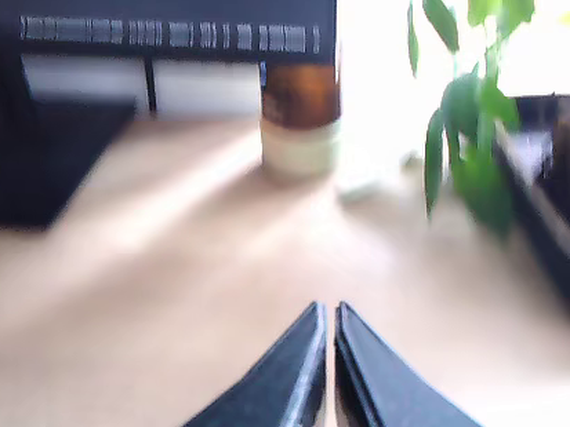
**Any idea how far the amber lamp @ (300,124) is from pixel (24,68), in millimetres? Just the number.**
234

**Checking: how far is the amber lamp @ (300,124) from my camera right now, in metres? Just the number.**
0.431

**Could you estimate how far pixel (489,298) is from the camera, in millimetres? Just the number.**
354

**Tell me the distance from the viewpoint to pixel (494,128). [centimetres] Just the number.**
36.6

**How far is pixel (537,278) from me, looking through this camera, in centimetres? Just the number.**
36.4

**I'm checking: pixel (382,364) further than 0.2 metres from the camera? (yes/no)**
No

